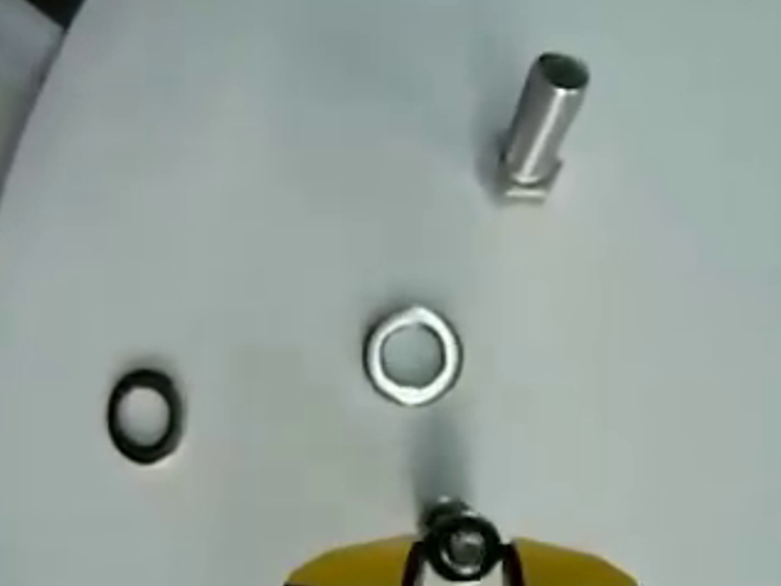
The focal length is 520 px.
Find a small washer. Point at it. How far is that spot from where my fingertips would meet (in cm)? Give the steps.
Where the fingertips would meet: pixel (455, 554), depth ≈ 12.5 cm
Small washer: pixel (407, 392), depth ≈ 18.0 cm
Ahead = object depth - fingertip depth = 18.0 - 12.5 = 5.5 cm
Right of the fingertips ≈ -1.5 cm
Down from the fingertips ≈ -3.5 cm
Straight-line distance = √(ahead² + right² + down²) = √(5.5² + (-1.5)² + (-3.5)²) = 6.7 cm
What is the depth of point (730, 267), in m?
0.21
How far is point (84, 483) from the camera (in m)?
0.16
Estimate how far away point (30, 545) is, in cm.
15.1
